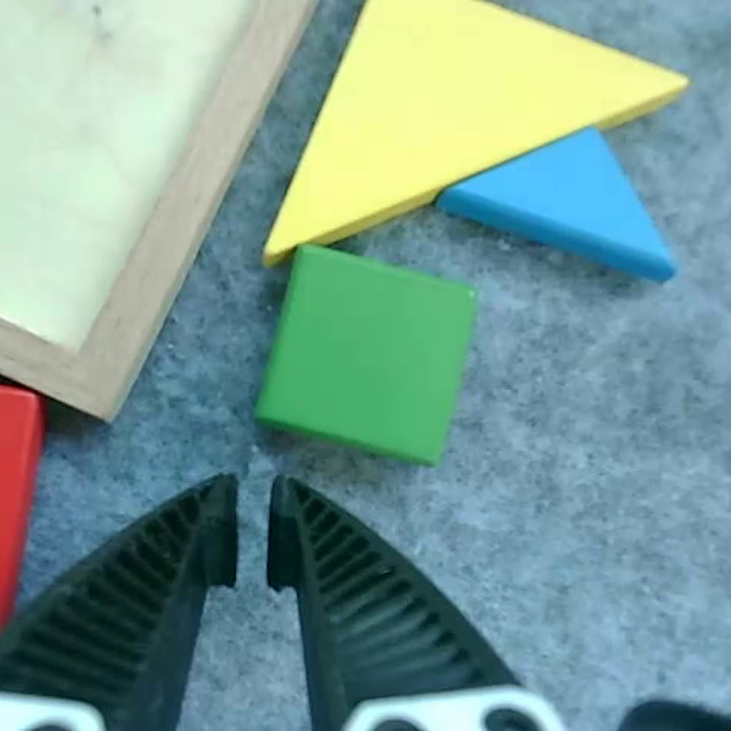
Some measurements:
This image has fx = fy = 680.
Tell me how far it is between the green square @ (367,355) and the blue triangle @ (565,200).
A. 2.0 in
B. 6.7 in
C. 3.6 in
A. 2.0 in
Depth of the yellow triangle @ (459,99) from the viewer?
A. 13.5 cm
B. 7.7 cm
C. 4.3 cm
A. 13.5 cm
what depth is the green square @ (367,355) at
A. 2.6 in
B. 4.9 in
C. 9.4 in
B. 4.9 in
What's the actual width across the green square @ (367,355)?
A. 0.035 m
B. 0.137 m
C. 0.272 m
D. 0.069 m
A. 0.035 m
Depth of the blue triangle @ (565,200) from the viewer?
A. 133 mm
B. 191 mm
A. 133 mm
